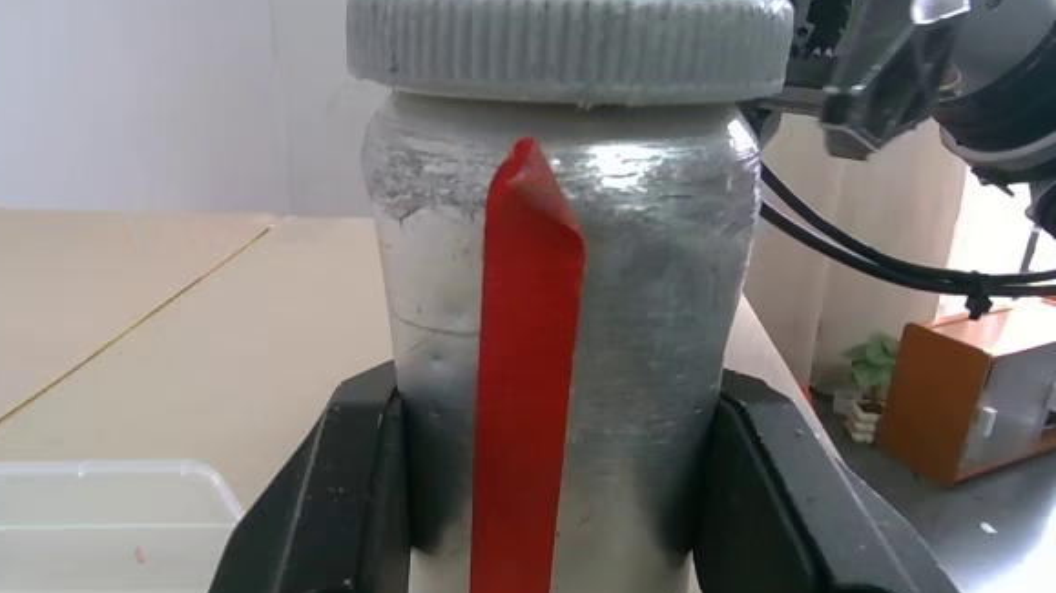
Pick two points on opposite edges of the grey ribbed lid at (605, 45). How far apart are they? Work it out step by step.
Real size ≈ 4.4 cm
Opposite edges: (346, 35), (789, 53)
Apparent size = √((789 − 346)² + (53 − 35)²) = 443 px
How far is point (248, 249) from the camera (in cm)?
61.9
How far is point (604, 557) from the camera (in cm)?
8.1
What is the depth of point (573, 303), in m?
0.066
